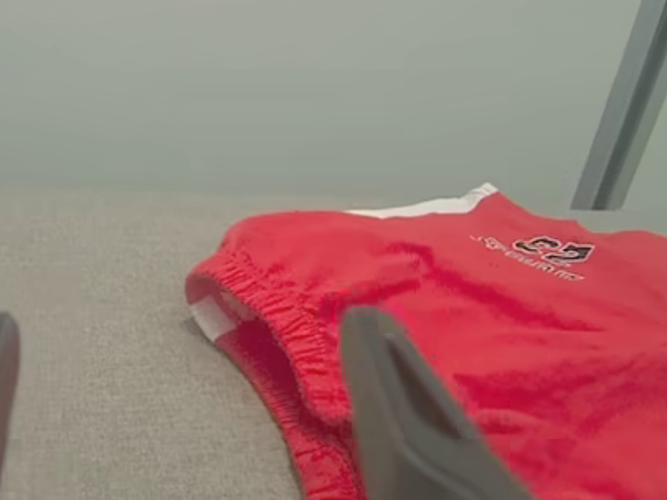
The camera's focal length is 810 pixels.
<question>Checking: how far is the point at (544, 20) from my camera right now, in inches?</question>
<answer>Around 32.6 inches.</answer>
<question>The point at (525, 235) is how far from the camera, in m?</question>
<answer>Around 0.490 metres.</answer>
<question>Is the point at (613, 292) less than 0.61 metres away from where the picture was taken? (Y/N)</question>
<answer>Y.</answer>
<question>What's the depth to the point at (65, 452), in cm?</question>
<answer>Around 25.9 centimetres.</answer>
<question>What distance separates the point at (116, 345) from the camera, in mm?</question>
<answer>Around 318 millimetres.</answer>
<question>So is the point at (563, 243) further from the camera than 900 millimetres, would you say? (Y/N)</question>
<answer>N.</answer>
